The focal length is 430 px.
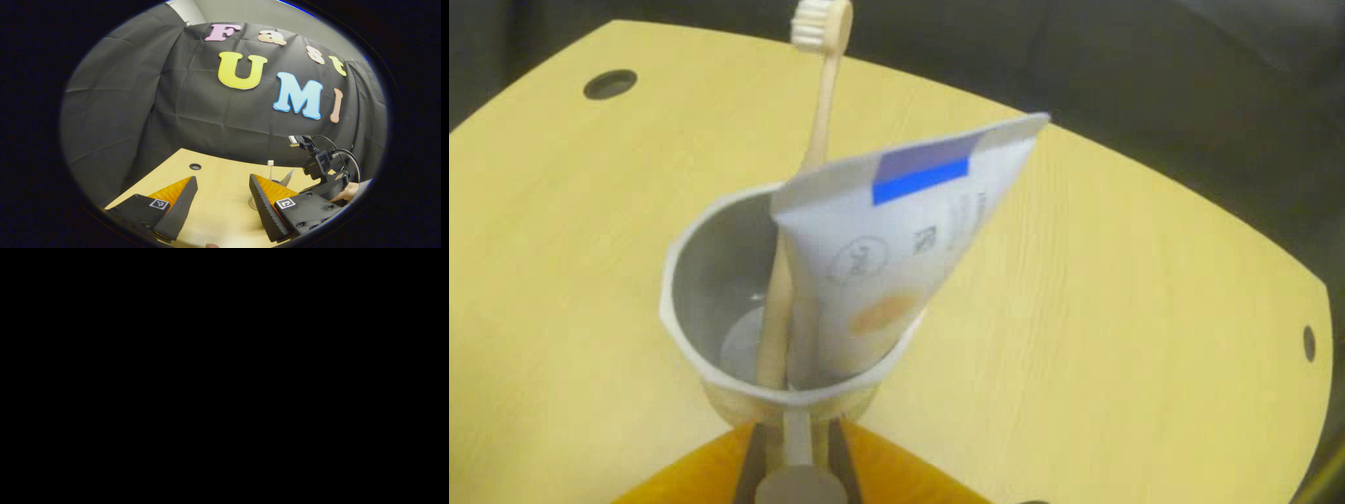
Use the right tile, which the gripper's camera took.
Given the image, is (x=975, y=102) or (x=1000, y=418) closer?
(x=1000, y=418)

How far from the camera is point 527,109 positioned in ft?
1.104

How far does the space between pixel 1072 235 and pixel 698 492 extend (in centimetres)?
39.9

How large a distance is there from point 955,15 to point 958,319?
14.76 inches

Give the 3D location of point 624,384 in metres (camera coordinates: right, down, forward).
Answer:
(-0.175, 0.105, 0.222)

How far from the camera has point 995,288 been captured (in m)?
0.341

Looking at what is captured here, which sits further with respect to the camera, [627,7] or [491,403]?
[627,7]

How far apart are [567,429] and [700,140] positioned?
1.046 feet

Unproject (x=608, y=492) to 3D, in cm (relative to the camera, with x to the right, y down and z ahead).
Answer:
(-16.9, 18.2, 17.6)

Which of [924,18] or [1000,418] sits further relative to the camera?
[924,18]

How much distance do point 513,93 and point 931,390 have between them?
65.4cm

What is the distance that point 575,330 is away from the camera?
0.752 feet

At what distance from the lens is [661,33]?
0.468 meters

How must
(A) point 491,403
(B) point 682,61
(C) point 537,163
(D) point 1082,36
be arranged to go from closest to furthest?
(A) point 491,403 → (C) point 537,163 → (D) point 1082,36 → (B) point 682,61

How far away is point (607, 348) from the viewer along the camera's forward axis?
231 millimetres

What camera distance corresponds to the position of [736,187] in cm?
33.6

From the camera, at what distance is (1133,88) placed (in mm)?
415

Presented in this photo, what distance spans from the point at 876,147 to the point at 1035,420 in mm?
315

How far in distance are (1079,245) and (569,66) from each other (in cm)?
69.7

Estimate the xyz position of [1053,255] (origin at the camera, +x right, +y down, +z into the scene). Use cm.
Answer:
(14.8, 0.4, 37.7)

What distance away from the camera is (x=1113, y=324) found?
347 millimetres

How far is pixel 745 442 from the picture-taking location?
12.0cm

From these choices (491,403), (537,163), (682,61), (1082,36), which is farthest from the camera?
(682,61)
